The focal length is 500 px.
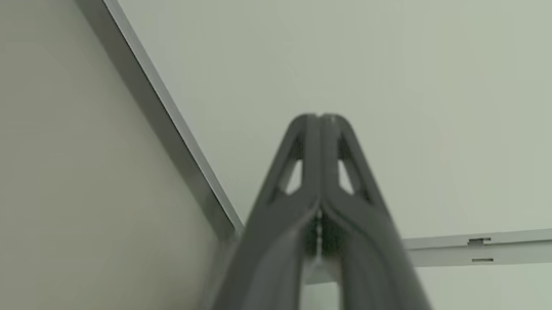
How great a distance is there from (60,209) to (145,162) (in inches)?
6.93

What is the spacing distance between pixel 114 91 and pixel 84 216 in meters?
0.186

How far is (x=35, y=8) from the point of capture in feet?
2.048

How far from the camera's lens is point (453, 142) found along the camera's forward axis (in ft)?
2.246

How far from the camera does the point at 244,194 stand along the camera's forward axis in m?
0.844

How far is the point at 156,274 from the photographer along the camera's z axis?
78.5 centimetres

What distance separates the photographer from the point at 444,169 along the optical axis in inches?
28.38

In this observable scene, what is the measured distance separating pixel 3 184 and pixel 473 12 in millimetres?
558

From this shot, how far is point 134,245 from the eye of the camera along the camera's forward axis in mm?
749

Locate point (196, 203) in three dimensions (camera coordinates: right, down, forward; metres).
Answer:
(-0.137, 0.083, 0.906)

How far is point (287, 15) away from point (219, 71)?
0.132 m

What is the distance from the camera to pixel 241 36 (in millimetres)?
641

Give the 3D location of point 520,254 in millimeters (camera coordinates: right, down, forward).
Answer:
(399, 161, 812)

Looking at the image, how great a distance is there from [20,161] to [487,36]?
22.01 inches

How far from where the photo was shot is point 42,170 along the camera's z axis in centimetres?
61.3

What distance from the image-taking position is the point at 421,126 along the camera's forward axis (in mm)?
678

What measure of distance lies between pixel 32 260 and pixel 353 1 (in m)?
0.472

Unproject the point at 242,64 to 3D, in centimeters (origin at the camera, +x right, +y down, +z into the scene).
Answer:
(-4.4, -12.1, 67.1)
